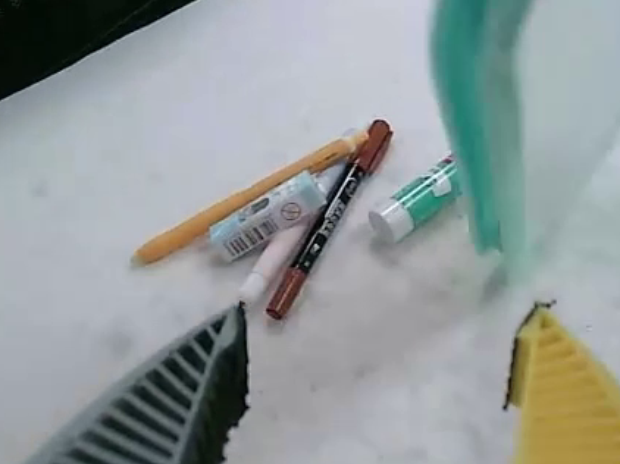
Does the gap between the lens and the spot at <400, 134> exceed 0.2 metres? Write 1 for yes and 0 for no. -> 1
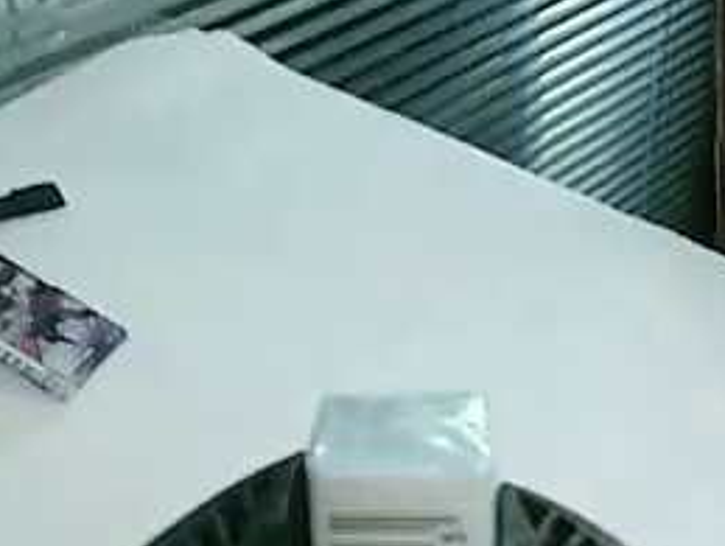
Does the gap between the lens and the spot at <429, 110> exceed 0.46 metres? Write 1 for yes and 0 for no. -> 1
